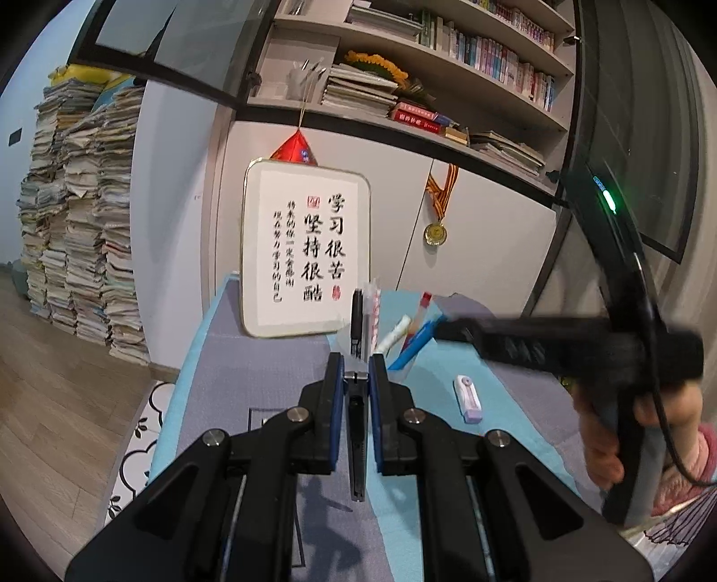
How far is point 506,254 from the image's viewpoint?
78.5 centimetres

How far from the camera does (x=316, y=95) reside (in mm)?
583

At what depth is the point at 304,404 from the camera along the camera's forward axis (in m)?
0.086

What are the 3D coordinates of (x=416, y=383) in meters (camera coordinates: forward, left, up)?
(0.333, -0.072, -0.118)

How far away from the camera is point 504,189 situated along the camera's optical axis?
0.686 m

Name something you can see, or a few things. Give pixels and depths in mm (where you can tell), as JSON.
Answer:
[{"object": "medal", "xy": [436, 233], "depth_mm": 704}, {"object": "slim black pen", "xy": [357, 319], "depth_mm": 250}, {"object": "framed calligraphy board", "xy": [305, 251], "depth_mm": 362}, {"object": "translucent pen cup", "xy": [342, 338]}]

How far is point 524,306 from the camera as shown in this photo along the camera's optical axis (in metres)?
0.905

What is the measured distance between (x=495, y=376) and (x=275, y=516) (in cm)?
41.3

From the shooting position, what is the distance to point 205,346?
0.964 ft

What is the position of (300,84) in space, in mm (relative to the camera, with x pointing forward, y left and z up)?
(522, 144, 509)

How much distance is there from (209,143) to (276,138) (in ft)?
0.518

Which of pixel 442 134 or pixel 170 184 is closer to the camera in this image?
pixel 170 184

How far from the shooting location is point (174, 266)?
1.925 feet

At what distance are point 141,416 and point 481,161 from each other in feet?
4.204

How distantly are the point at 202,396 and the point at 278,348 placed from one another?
0.121 meters

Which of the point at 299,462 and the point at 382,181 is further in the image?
the point at 382,181

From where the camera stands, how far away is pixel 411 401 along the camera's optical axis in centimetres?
9.1

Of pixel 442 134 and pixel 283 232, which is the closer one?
pixel 283 232
